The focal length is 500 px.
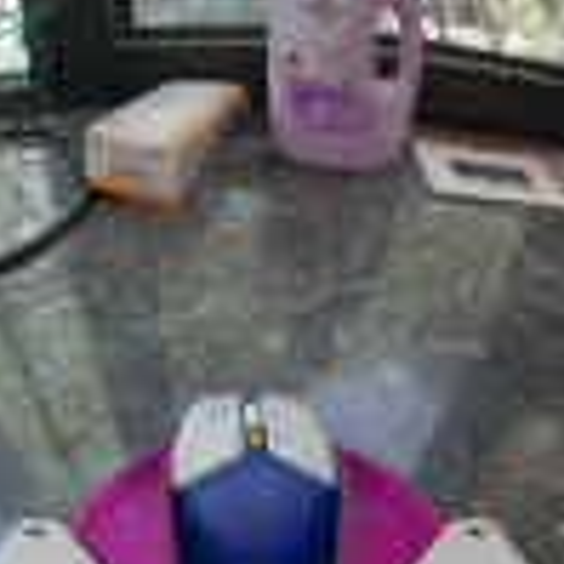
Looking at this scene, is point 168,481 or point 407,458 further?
point 407,458

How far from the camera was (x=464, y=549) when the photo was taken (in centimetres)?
9.3

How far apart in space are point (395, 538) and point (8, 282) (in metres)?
0.286

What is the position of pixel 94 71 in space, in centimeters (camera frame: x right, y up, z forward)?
(-19.8, 22.5, 47.1)

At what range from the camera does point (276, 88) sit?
1.303 ft

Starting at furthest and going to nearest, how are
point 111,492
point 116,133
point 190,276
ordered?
point 116,133
point 190,276
point 111,492

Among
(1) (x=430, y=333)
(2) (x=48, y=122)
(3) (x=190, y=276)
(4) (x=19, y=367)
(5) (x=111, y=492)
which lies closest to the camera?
(5) (x=111, y=492)

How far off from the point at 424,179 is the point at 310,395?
0.849ft

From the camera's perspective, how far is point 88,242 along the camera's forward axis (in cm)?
33.0

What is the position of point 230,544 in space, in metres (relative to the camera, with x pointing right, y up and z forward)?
(-0.012, -0.067, 0.114)

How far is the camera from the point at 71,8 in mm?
421

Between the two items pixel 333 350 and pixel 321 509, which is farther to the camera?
pixel 333 350

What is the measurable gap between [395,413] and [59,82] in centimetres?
48.1

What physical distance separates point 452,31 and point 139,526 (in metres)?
0.563

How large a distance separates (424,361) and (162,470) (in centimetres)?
17.2

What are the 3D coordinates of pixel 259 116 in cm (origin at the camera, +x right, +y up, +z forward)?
(-2.3, 17.3, 50.4)

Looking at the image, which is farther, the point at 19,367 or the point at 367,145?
the point at 367,145

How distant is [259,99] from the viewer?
0.488 meters

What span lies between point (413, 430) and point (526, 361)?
91mm

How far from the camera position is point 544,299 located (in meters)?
0.309

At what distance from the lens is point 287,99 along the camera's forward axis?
395mm

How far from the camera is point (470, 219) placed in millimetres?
379

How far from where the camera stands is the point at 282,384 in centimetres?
24.8
